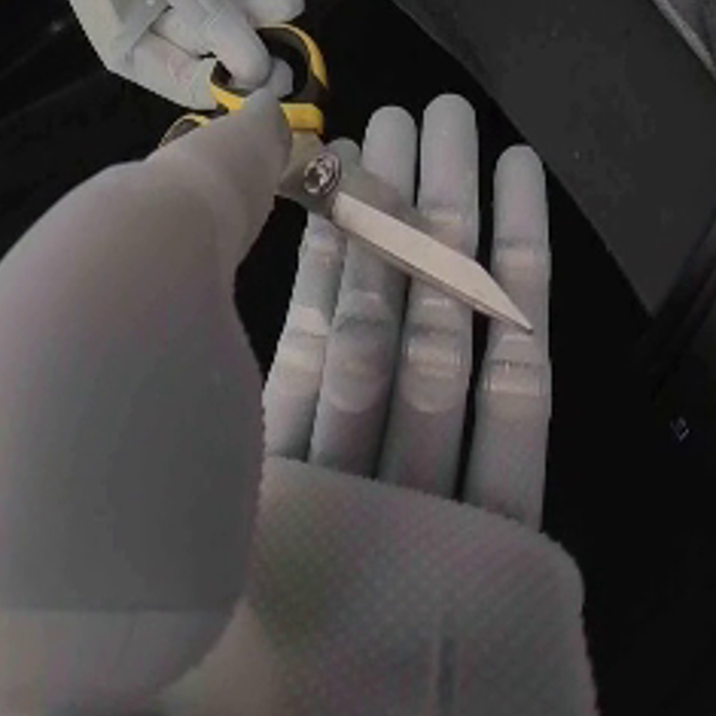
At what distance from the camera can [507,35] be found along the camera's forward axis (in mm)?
257

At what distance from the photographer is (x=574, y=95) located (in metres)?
0.231

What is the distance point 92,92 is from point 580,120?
0.970 m

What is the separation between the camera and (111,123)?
696 mm

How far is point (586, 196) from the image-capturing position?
25.7 centimetres

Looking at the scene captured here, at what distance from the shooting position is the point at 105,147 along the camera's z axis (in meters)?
0.679

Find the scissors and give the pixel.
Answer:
[351, 205]

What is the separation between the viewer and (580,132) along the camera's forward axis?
0.240 metres

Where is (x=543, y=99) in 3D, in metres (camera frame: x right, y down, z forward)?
(0.136, -0.131, 0.256)

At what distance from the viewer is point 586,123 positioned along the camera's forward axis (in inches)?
9.11

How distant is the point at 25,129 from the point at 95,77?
0.213 m

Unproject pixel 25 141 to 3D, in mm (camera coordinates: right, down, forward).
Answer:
(-766, -393, 689)

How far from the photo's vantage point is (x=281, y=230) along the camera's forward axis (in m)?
0.615
